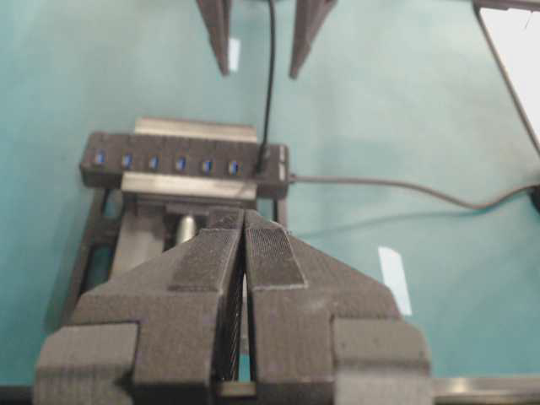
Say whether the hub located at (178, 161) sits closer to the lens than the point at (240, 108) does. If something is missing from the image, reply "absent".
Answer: Yep
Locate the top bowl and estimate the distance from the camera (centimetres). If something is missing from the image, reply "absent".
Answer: absent
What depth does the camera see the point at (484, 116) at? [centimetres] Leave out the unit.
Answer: 57.4
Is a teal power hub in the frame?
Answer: Nope
